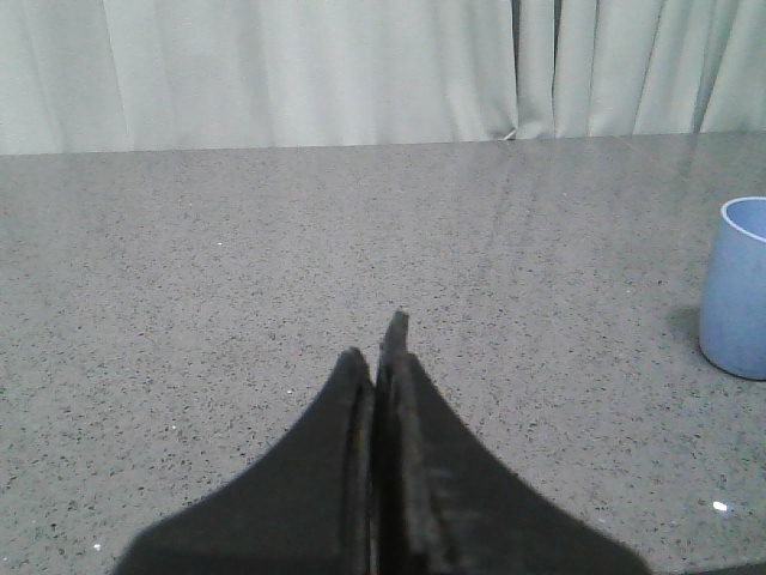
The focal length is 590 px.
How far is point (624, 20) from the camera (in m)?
0.782
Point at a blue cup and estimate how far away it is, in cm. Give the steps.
Location: (735, 289)
Opposite edges: (732, 200), (732, 374)
Apparent size = 374 − 200 = 174 px
Actual size ≈ 11.6 cm
Distance from the camera = focal length × actual size ÷ apparent size = 590 × 11.6 ÷ 174 = 39.3 cm
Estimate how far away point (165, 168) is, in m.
0.731
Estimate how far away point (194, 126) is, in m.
0.776
